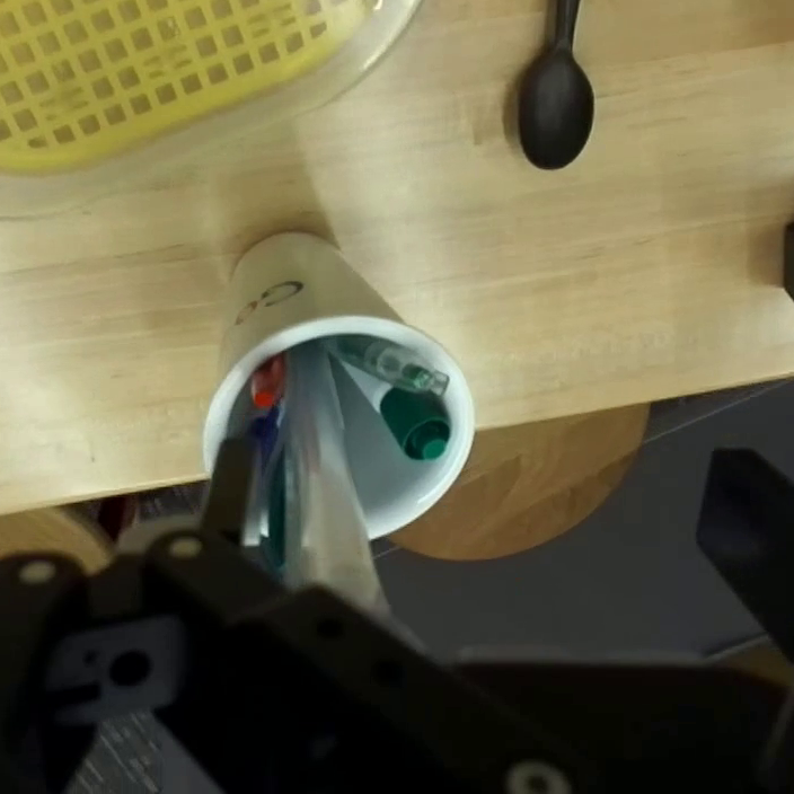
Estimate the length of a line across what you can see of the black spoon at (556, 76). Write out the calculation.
True size ≈ 2.6 cm
Edge pixels: (525, 76), (585, 76)
Size in pixels = 585 − 525 = 60 px
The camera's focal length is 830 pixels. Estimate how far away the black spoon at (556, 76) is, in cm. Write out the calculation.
Depth = focal length × true size ÷ size in pixels = 830 × 2.6 ÷ 60 = 36.0 cm
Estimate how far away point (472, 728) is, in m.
0.074
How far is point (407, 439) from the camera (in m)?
0.270
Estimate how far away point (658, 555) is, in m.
1.172
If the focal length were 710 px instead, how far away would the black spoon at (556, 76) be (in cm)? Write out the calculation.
Depth = focal length × true size ÷ size in pixels = 710 × 2.6 ÷ 60 = 30.8 cm
